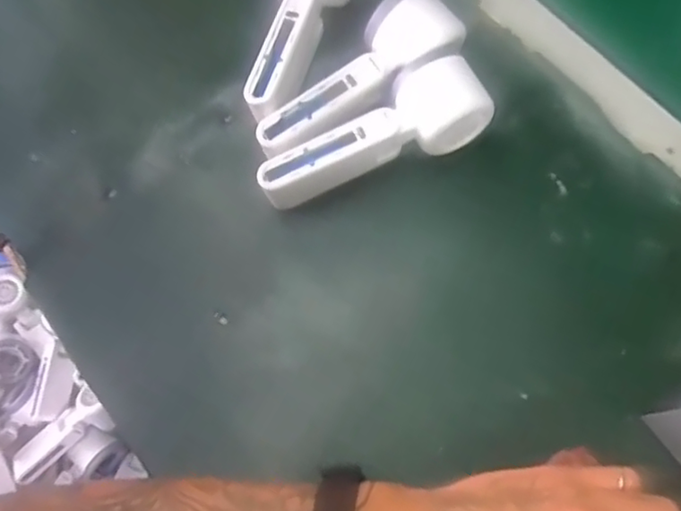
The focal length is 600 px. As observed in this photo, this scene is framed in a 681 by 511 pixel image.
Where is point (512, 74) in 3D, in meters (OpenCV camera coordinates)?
(0.128, -0.134, 0.445)

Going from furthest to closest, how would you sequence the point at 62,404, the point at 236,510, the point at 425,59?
the point at 62,404 → the point at 425,59 → the point at 236,510

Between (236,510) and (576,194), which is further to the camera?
(576,194)

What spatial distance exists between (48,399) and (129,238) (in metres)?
0.41

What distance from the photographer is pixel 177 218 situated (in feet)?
1.47

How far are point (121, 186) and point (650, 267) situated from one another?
0.38 meters

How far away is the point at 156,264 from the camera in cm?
43.7

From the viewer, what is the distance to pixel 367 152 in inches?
16.29

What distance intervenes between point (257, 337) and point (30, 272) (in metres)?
0.16

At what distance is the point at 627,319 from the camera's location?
411 mm

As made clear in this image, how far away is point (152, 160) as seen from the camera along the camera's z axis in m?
0.47

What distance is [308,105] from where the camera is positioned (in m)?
0.41

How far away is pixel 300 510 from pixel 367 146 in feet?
0.75

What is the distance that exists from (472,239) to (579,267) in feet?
0.25

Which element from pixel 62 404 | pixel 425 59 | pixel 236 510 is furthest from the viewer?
pixel 62 404

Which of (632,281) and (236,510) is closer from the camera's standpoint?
(236,510)

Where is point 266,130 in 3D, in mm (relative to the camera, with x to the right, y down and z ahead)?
(-50, -84, 411)

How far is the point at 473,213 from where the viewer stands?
43.0 centimetres

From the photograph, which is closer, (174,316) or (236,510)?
(236,510)

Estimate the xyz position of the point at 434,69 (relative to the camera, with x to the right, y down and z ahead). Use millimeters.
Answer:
(61, -122, 393)

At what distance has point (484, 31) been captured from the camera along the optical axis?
0.47 meters

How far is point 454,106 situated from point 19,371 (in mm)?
645

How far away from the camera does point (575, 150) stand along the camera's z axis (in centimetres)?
43.0
